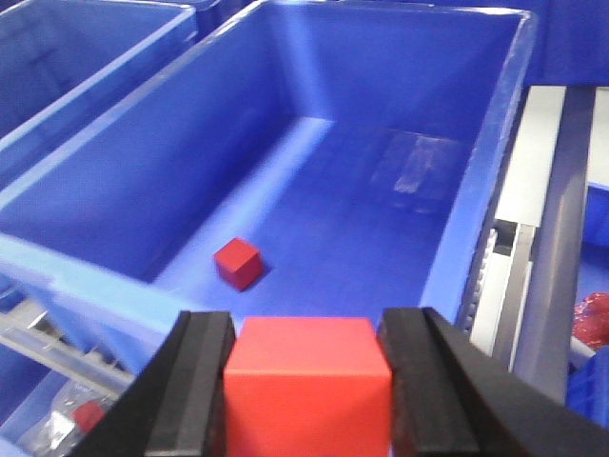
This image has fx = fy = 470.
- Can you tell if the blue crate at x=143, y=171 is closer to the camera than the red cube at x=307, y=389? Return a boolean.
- False
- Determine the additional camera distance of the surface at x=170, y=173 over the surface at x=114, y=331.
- 174 mm more distance.
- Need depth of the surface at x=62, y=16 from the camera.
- It's 749 mm away.
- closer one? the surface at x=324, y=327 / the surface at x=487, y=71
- Going with the surface at x=324, y=327.
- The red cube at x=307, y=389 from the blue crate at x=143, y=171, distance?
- Around 438 mm, point to point.
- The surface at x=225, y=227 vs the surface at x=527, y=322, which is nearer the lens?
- I'd say the surface at x=527, y=322.
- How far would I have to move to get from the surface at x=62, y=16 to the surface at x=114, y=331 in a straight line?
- Looks like 607 mm.
